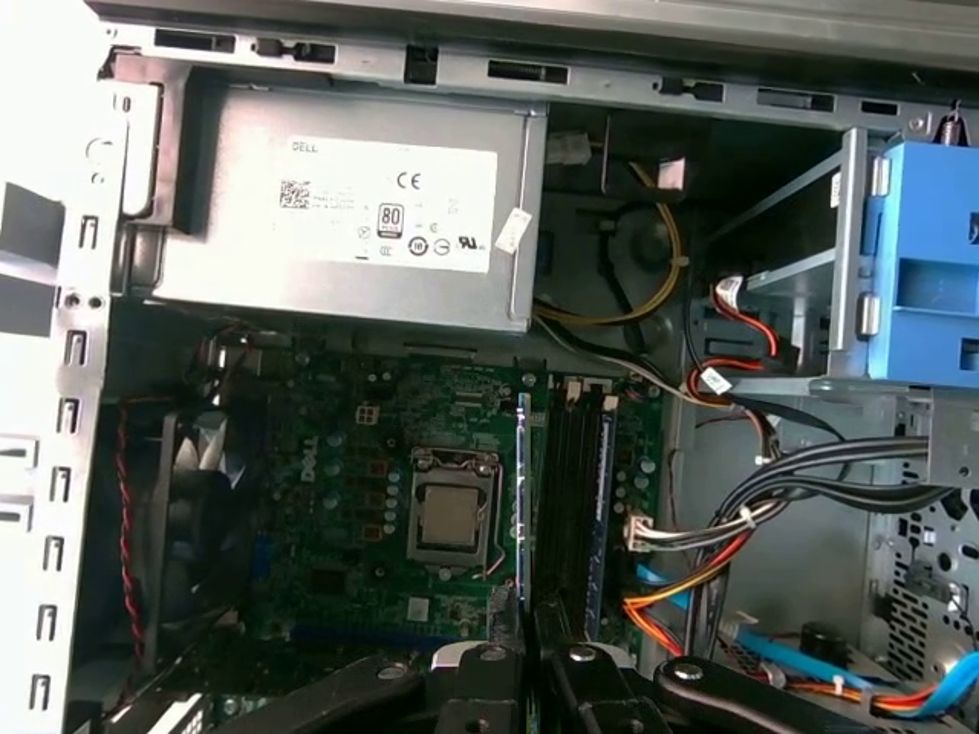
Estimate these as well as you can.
- range to the CPU socket: 34.3 cm.
- the CPU socket width estimate: 5.0 cm.
